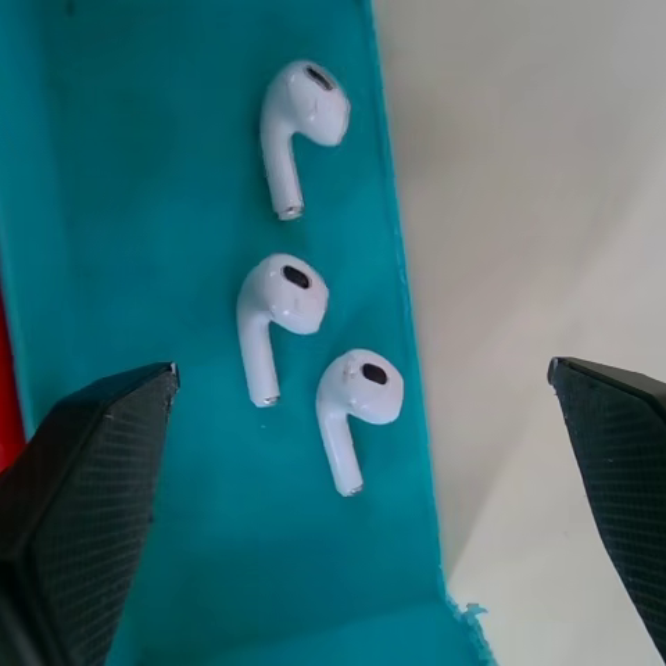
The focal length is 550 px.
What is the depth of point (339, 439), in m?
0.140
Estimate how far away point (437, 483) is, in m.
0.152
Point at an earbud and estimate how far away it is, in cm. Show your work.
Location: (305, 103)
Edges: (268, 182), (327, 71)
Apparent size = √((327 − 268)² + (182 − 71)²) = 126 px
Real size ≈ 2.9 cm
Depth = focal length × real size ÷ apparent size = 550 × 2.9 ÷ 126 = 12.7 cm
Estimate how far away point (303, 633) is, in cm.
14.2
